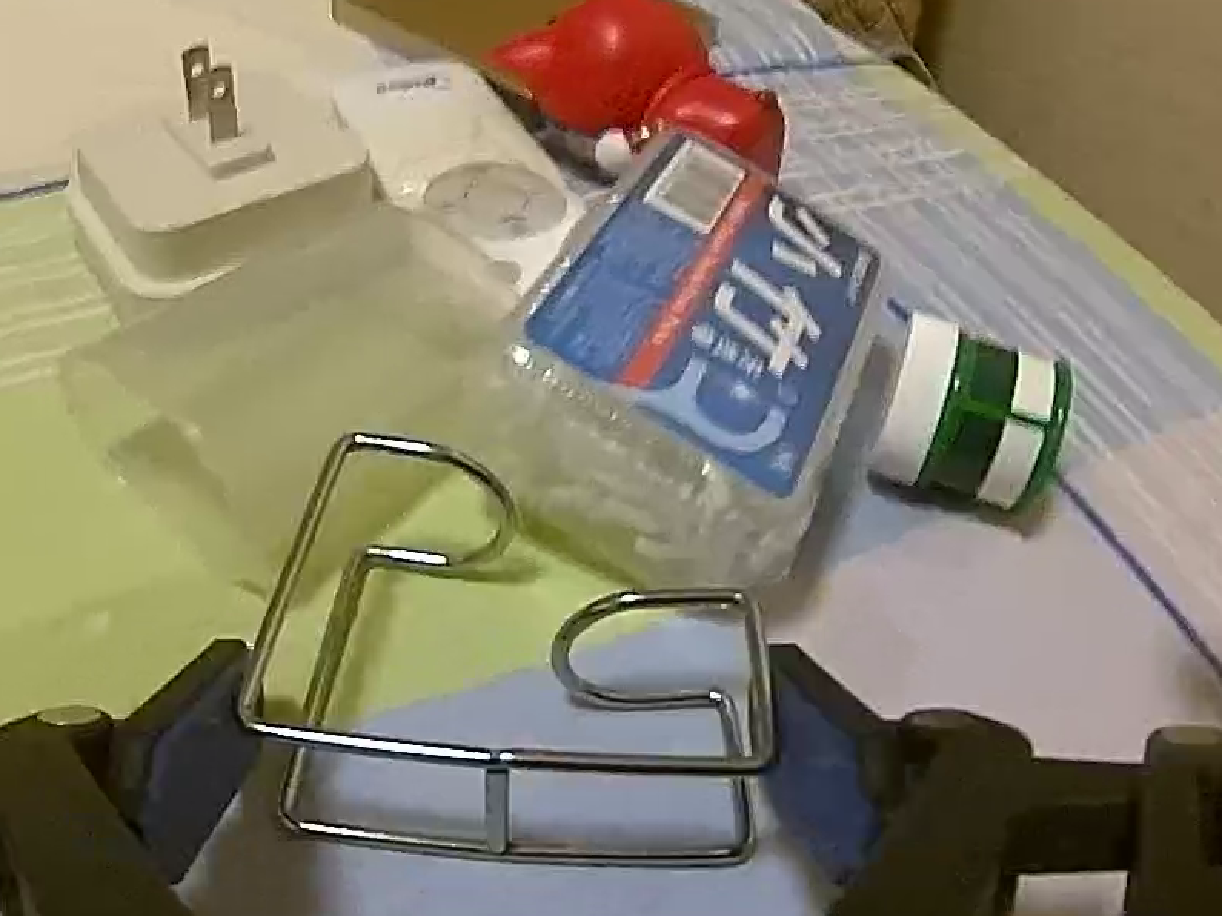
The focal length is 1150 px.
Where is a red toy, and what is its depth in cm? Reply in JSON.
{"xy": [617, 66], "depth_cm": 26.6}
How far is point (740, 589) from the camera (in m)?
0.18
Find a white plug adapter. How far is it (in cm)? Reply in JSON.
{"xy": [172, 199], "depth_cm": 22.7}
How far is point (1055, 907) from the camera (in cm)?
14.3
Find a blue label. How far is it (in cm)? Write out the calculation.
Location: (720, 303)
Endpoints: (599, 229), (840, 380)
Span in the image = sqrt((840 - 599)^2 + (380 - 229)^2) = 284 px
Real span ≈ 4.8 cm
Depth = focal length * real span / span in the image = 1150 * 4.8 / 284 = 19.4 cm
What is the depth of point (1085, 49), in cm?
78.4
